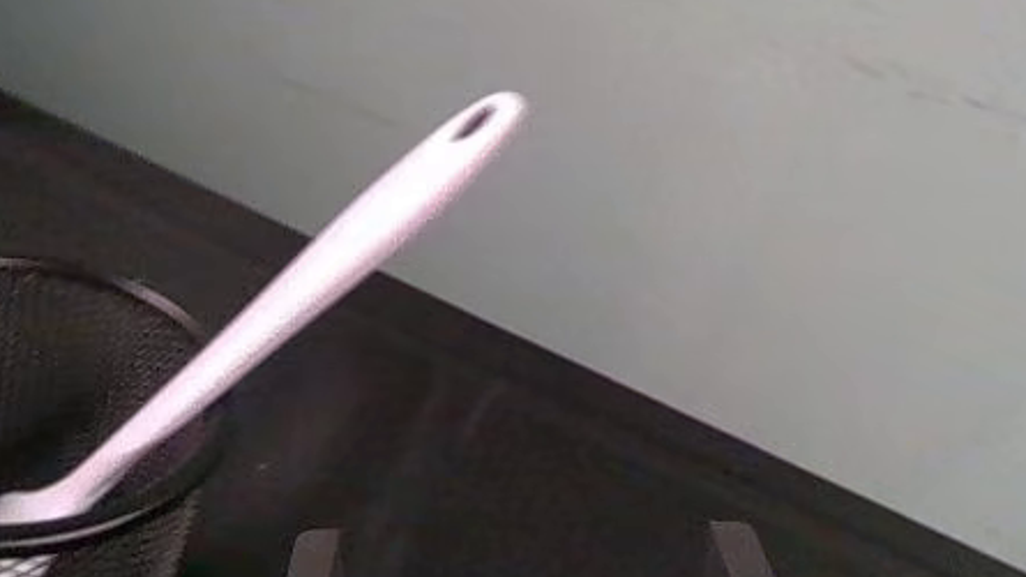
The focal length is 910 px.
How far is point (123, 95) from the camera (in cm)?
83.6
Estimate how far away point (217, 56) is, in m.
0.792
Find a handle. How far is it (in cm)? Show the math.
Position in the image: (441, 167)
Edge pixels: (65, 499), (520, 97)
Size in the image = √((520 - 65)² + (499 - 97)²) = 607 px
Real size ≈ 13.4 cm
Depth = focal length × real size / size in the image = 910 × 13.4 / 607 = 20.1 cm
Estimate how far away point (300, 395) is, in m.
0.362
